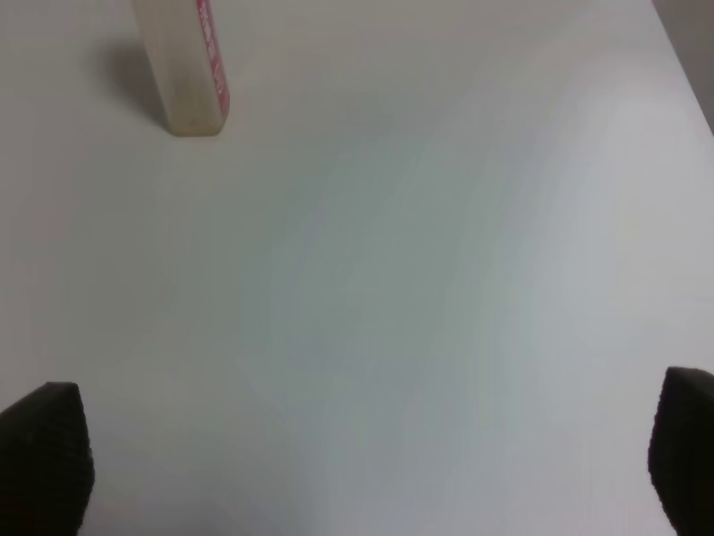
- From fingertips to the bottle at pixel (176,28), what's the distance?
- ~37.7 cm
